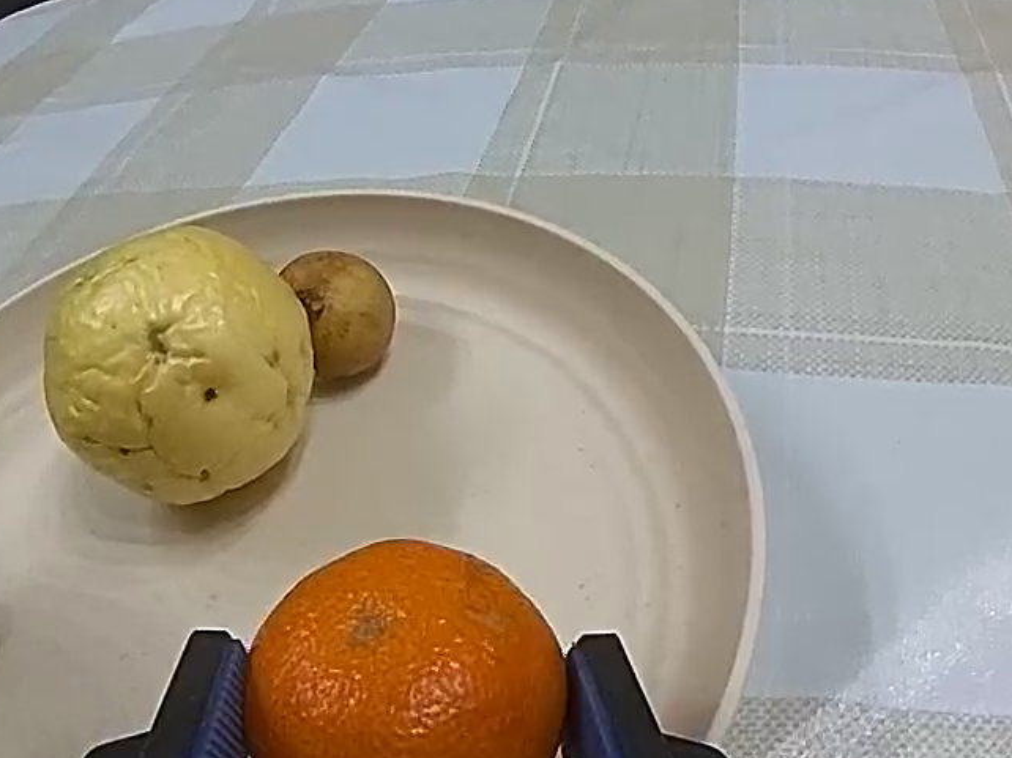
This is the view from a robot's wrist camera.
Question: Which word wrongly describes where the orange at (405, 702) is relative to the yellow wrinkled fruit at (178, 353), right or left?
Answer: left

Question: If the yellow wrinkled fruit at (178, 353) and the orange at (405, 702) traded places in a tray, with the yellow wrinkled fruit at (178, 353) moving to where the orange at (405, 702) is, which way in the image would the yellow wrinkled fruit at (178, 353) move, right or left?
Answer: right

Question: Would you need to add to the brown fruit at (344, 297)'s x-coordinate to reach the centre's x?
Answer: yes

